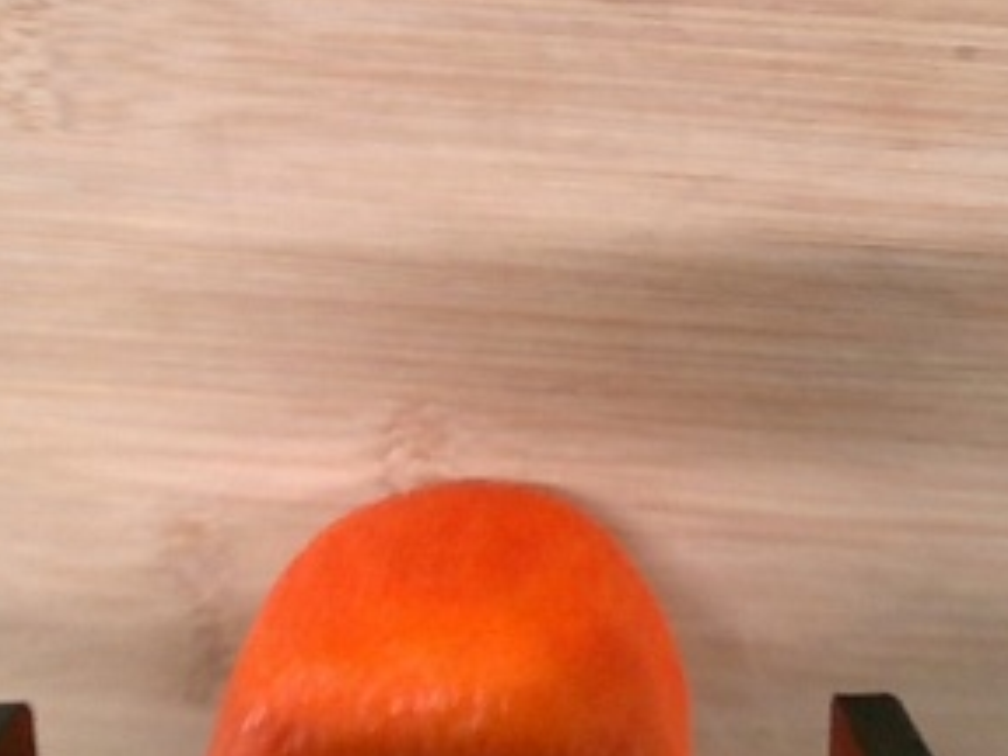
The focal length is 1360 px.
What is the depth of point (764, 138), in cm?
19.7
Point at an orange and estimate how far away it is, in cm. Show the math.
Pixel: (449, 750)
Edge pixels: (208, 749), (691, 749)
Size in the image = 691 - 208 = 483 px
Physical size ≈ 6.4 cm
Depth = focal length × physical size / size in the image = 1360 × 6.4 / 483 = 18.0 cm
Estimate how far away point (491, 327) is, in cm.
20.5
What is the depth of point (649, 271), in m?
0.20
